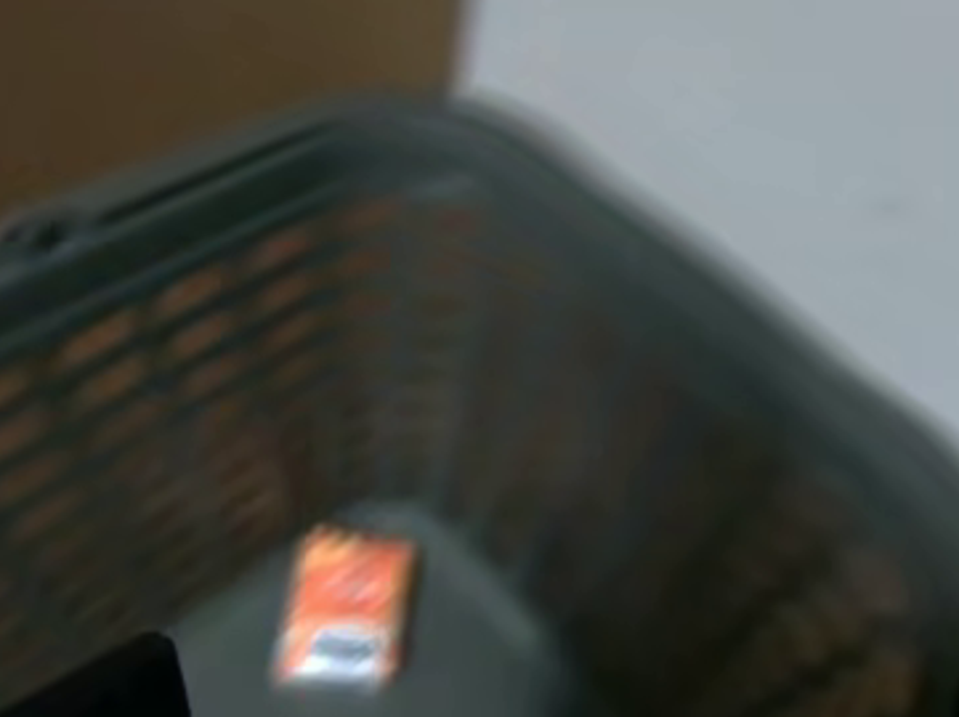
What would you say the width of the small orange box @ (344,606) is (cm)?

6.2 cm

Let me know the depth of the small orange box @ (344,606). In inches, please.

17.3 in

